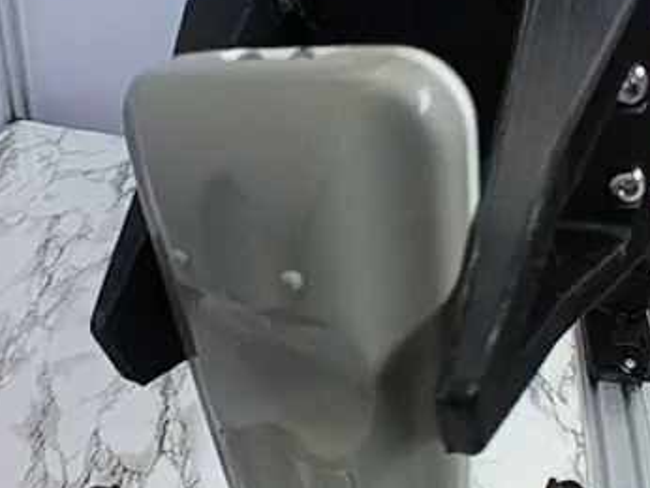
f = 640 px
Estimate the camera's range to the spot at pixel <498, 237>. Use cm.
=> 7.5 centimeters
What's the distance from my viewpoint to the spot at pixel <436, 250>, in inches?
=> 2.8 inches
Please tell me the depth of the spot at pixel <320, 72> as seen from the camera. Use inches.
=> 2.6 inches
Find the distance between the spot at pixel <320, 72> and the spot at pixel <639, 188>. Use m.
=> 0.073 meters
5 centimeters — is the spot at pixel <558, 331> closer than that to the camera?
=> no
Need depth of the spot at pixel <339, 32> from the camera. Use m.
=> 0.127 meters
